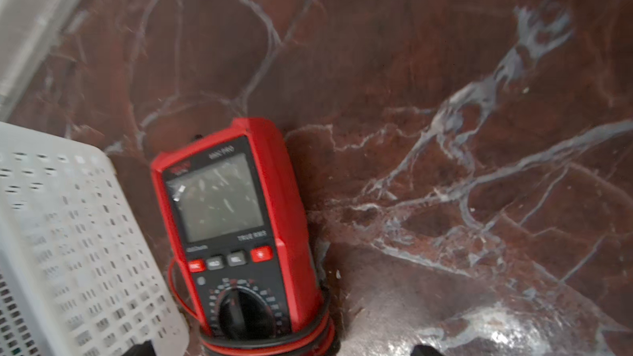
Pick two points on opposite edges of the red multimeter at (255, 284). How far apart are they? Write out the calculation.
Real size ≈ 7.9 cm
Edges: (192, 299), (314, 271)
Size in pixels = √((314 - 192)² + (299 - 271)²) = 125 px
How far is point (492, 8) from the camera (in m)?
0.125
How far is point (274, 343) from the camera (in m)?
0.140
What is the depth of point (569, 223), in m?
0.130
